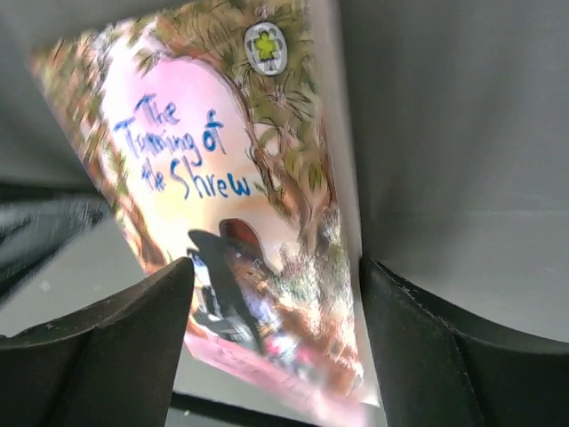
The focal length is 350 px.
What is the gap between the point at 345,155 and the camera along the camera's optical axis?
0.396 feet

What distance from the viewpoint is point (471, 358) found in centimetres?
6.1

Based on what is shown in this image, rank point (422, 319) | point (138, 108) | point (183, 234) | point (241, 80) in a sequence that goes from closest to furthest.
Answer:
point (422, 319) → point (241, 80) → point (138, 108) → point (183, 234)

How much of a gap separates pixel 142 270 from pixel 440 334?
0.591 feet

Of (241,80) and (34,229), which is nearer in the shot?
(241,80)

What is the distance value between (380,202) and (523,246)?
51 millimetres

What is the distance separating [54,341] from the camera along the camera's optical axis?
0.204 ft

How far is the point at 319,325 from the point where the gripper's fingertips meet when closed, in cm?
3.3

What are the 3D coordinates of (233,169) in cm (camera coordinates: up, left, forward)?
(1.7, 1.8, 12.5)

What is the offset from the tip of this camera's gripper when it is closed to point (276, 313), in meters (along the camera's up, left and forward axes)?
(-0.023, 0.000, 0.006)

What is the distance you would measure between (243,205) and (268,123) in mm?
34

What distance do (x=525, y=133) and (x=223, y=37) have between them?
9.3cm

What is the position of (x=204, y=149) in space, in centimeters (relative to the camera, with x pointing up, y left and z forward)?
(2.4, 2.9, 12.6)

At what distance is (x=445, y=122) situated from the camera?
0.106 metres

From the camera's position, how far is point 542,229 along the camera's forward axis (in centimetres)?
11.4

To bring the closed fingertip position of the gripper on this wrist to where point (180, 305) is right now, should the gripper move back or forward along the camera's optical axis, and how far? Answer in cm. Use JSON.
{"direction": "back", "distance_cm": 2.3}

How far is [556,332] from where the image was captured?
0.434 ft

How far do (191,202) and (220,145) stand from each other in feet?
0.102

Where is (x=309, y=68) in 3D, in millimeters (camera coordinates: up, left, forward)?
(43, -7, 100)

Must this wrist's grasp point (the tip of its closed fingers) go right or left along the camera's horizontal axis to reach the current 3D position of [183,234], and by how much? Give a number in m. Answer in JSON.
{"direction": "left", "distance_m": 0.041}

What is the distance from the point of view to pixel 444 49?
0.095 metres

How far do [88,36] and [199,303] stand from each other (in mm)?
122

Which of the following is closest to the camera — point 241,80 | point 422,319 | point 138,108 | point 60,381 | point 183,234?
point 60,381

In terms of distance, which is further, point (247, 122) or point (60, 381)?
point (247, 122)

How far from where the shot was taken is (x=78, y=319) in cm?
8.1

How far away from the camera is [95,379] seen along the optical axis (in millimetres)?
69

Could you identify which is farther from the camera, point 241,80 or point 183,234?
point 183,234
